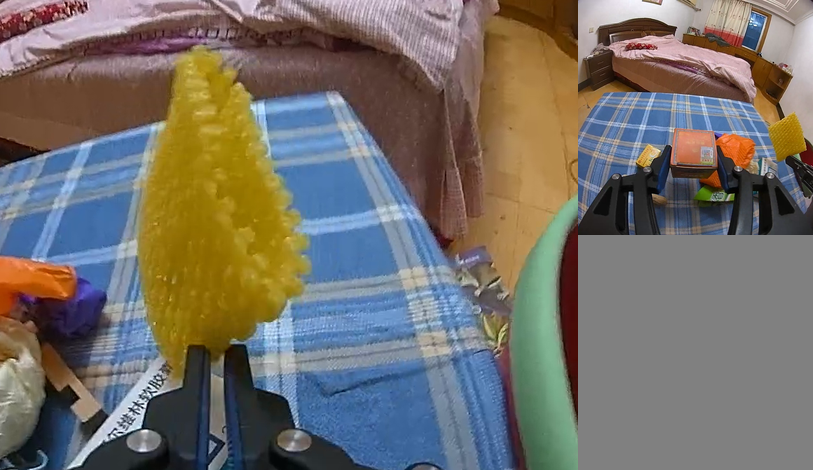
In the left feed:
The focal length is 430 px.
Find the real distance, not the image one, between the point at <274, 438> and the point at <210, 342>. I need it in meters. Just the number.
0.041
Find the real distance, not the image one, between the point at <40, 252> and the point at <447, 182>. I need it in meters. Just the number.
0.650
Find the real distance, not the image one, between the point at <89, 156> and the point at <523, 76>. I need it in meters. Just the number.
1.942
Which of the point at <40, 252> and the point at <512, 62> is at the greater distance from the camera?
point at <512, 62>
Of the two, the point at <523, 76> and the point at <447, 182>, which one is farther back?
point at <523, 76>
